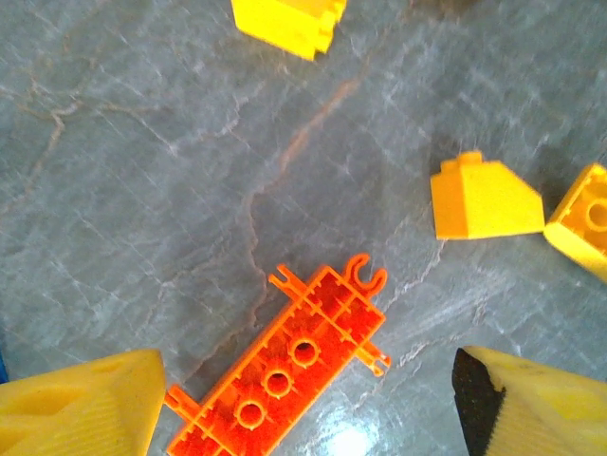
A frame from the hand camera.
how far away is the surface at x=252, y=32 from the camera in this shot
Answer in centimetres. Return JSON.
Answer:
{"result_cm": 17.0}
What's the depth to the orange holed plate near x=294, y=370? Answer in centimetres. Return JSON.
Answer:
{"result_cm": 15.6}
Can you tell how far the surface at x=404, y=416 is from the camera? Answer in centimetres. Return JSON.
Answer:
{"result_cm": 17.1}
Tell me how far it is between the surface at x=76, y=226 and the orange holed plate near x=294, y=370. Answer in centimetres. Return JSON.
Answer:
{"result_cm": 11.6}
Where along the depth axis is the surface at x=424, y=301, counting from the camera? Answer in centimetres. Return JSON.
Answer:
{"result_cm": 17.3}
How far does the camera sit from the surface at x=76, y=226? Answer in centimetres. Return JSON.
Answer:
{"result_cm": 16.6}
